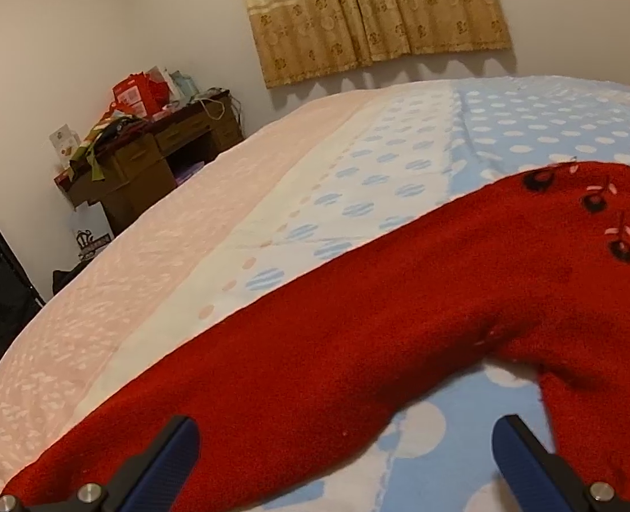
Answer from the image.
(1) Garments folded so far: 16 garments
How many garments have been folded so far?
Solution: 16 garments have been folded so far.
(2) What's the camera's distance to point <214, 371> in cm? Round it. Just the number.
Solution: 19
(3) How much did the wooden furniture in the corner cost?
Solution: I can't tell its price from a photo.
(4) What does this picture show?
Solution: A red long-sleeved garment lies on a bed with a pastel patterned cover, with a cluttered wooden desk and a curtain in the background.
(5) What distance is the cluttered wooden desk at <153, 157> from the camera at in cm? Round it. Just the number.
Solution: 163
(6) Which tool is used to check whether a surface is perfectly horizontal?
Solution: A spirit level
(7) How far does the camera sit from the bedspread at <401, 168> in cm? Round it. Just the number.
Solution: 39
